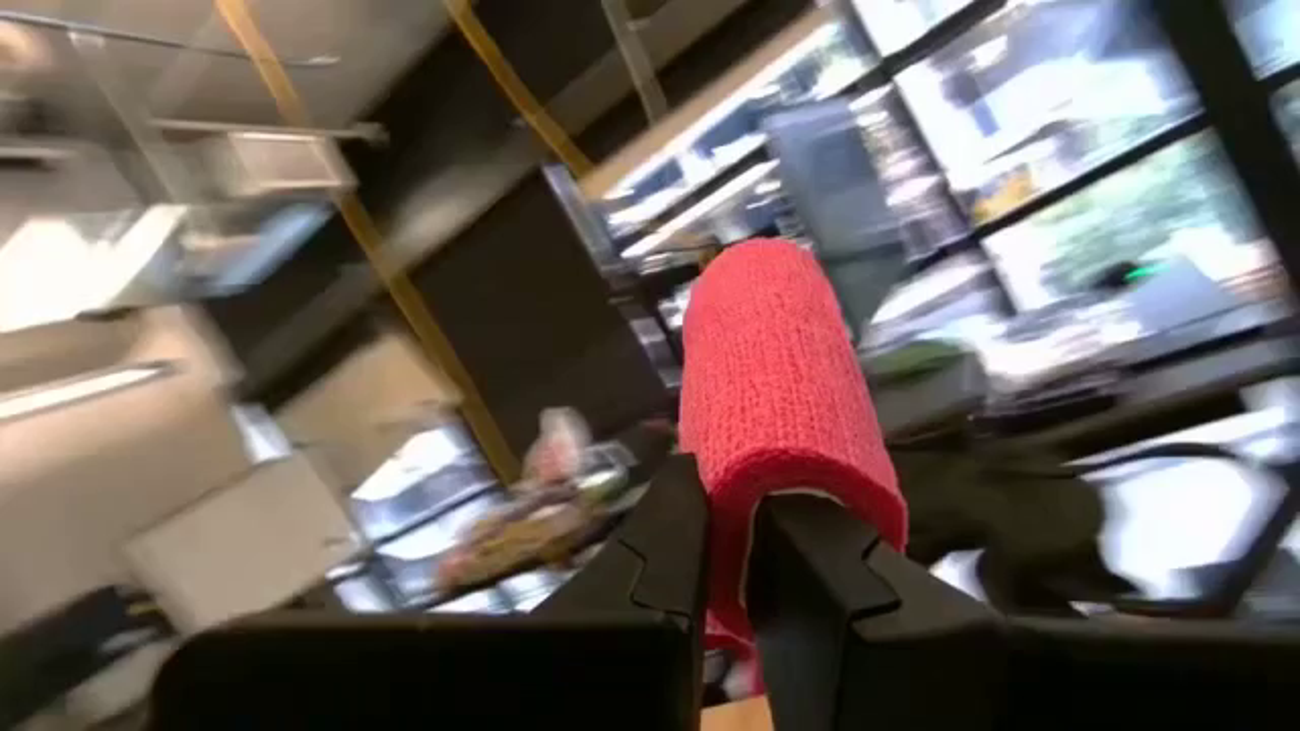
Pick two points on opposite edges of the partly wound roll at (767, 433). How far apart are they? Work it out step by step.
Actual size ≈ 2.8 cm
Edges: (697, 456), (868, 401)
Size in the image = sqrt((868 - 697)^2 + (456 - 401)^2) = 180 px
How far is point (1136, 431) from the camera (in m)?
0.770
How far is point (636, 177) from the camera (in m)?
3.394
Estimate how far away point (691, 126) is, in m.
3.228
